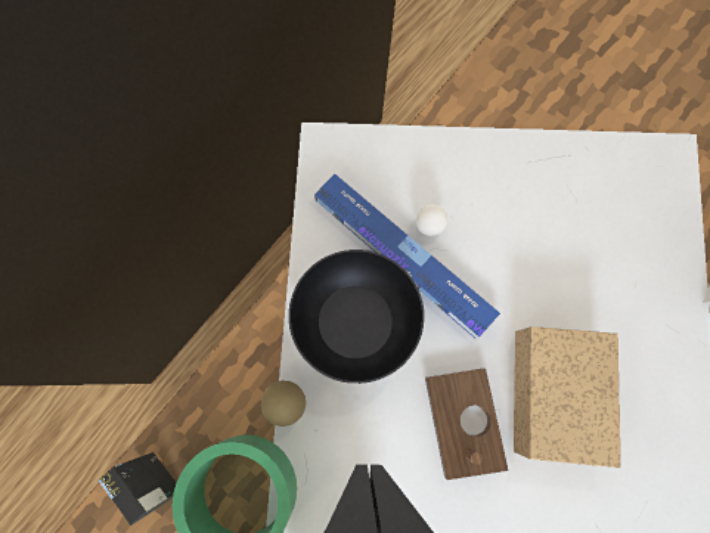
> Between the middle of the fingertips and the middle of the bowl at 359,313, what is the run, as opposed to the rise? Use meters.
~0.09 m
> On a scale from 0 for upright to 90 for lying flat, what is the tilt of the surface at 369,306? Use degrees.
~90°
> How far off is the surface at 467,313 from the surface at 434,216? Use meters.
~0.09 m
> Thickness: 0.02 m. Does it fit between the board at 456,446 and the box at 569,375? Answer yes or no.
No
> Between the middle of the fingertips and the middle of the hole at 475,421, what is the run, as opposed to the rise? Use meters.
~0.10 m
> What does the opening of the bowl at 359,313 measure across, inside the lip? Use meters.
~0.11 m
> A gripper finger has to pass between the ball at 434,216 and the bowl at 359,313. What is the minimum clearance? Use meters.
~0.05 m
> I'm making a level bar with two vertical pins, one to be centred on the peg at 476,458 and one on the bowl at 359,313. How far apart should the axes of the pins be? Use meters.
~0.15 m
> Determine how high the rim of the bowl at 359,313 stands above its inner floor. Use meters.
~0.04 m
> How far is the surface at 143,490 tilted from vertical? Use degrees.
~0°
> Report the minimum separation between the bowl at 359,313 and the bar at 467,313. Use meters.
~0.02 m
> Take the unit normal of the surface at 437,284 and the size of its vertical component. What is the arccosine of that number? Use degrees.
~0°
